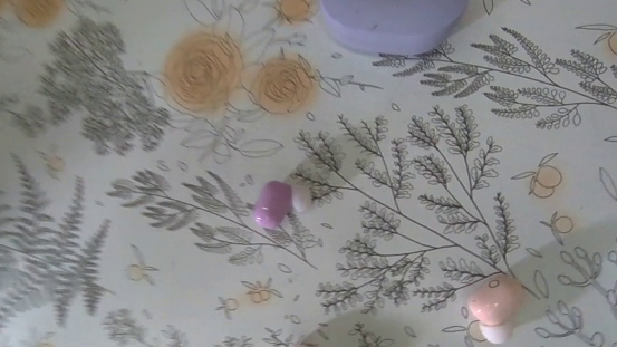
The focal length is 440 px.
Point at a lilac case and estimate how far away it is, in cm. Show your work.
Position in the image: (402, 11)
Edge pixels: (323, 11), (464, 11)
Apparent size = 464 - 323 = 141 px
Physical size ≈ 5.4 cm
Depth = focal length · physical size / apparent size = 440 · 5.4 / 141 = 16.9 cm
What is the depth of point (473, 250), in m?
0.184
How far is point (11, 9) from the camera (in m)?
0.240
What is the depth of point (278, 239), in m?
0.202
